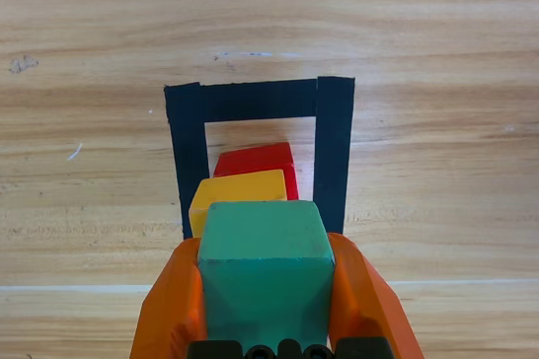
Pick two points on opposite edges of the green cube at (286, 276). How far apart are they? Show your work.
Real size ≈ 3.9 cm
Edges: (201, 276), (333, 276)
Size in the image = 333 − 201 = 132 px
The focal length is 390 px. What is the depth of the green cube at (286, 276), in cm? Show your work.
Distance from the camera = focal length × real size ÷ size in the image = 390 × 3.9 ÷ 132 = 11.5 cm
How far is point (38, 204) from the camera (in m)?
0.247
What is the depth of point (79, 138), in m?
0.227
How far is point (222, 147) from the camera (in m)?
0.225
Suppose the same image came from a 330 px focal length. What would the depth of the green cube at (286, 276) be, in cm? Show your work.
Distance from the camera = focal length × real size ÷ size in the image = 330 × 3.9 ÷ 132 = 9.8 cm
